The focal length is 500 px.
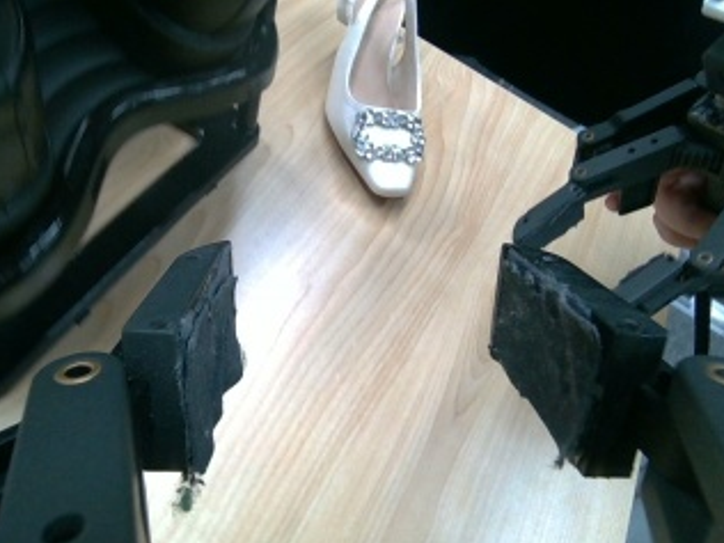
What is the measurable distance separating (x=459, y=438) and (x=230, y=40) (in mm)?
273

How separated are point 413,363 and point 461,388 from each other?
3.7cm

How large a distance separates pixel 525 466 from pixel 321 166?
0.865ft

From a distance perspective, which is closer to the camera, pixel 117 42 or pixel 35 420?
pixel 35 420

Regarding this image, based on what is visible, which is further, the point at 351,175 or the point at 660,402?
the point at 351,175

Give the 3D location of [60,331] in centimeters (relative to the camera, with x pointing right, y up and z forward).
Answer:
(-17.3, -3.4, 27.0)

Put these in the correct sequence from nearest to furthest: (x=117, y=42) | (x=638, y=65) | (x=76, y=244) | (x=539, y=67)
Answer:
(x=76, y=244), (x=117, y=42), (x=638, y=65), (x=539, y=67)

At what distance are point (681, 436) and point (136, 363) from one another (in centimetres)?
7.4

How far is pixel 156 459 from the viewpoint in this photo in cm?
7.4

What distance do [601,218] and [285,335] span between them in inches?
12.79

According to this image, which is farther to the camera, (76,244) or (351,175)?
(351,175)

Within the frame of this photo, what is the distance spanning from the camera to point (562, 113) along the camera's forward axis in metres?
1.38

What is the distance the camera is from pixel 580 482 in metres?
0.34

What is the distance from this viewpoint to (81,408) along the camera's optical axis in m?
0.06

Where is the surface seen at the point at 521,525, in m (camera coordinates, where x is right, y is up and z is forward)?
(0.096, -0.154, 0.309)

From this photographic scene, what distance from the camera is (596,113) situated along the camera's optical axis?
4.399ft

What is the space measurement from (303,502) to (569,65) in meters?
1.31

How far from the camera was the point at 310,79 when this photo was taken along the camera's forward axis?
0.45 meters

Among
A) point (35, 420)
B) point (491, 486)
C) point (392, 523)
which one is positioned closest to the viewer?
point (35, 420)

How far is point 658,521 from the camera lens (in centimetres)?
7.1

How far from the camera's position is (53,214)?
0.20 m

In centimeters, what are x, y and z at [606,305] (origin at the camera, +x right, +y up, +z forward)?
(3.8, -0.5, 8.1)

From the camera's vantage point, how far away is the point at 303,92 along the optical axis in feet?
1.45
